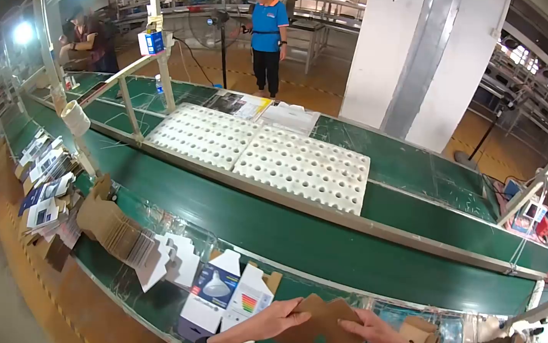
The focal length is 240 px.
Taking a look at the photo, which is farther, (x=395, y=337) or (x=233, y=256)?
(x=233, y=256)

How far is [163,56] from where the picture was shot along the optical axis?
3.281ft

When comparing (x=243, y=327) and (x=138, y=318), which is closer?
(x=243, y=327)

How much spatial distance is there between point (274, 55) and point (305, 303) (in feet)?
7.713

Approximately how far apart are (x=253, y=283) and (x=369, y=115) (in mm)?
2111

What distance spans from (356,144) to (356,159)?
156 millimetres

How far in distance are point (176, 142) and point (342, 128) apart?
866mm

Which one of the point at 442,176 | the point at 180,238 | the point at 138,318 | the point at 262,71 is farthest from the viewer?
the point at 262,71

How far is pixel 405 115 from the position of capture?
2.065m

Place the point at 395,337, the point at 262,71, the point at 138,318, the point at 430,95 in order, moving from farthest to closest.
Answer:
the point at 262,71 → the point at 430,95 → the point at 138,318 → the point at 395,337

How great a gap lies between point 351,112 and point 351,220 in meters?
1.789

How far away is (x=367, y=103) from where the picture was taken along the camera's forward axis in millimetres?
2127

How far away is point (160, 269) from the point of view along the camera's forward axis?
634 mm

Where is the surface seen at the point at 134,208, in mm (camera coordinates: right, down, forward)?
(-596, 148, 868)

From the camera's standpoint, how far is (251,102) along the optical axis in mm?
1393

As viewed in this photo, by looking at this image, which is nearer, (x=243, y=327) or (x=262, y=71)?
(x=243, y=327)

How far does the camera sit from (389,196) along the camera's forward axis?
959 millimetres

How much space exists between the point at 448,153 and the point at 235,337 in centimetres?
282.5

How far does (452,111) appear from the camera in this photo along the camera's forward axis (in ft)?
5.700

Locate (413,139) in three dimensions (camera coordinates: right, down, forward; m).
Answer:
(1.479, -0.358, 2.196)

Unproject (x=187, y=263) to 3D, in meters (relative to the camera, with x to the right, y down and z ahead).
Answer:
(-0.295, 0.302, 0.709)

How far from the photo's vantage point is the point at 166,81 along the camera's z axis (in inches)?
43.21

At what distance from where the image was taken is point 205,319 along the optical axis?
565 millimetres
